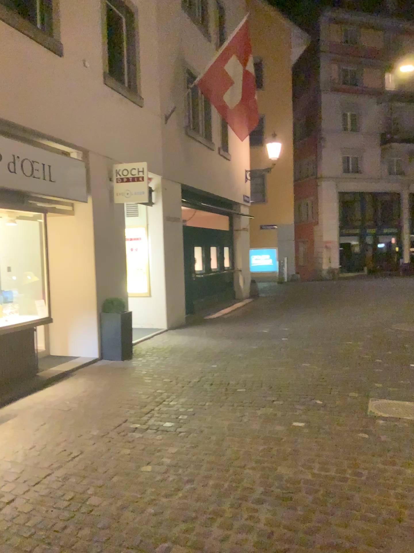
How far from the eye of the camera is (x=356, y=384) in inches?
196

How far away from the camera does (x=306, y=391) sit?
4871 millimetres

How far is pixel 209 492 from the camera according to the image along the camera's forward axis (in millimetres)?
2975

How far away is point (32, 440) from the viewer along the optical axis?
3.97 m

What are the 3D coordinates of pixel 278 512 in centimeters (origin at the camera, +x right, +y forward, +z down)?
(43, 271, 143)

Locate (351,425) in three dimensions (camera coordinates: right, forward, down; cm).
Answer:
(124, 390, 132)

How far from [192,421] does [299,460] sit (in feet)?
4.00

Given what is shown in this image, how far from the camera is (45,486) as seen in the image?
3.21 meters

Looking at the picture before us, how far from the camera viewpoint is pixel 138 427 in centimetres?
416

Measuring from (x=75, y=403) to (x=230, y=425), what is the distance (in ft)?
5.82

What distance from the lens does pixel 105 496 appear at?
302 centimetres

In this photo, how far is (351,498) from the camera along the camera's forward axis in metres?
2.79

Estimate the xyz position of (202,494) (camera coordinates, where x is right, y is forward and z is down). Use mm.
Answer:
(-22, 2953, 1443)

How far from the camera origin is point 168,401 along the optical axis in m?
4.82
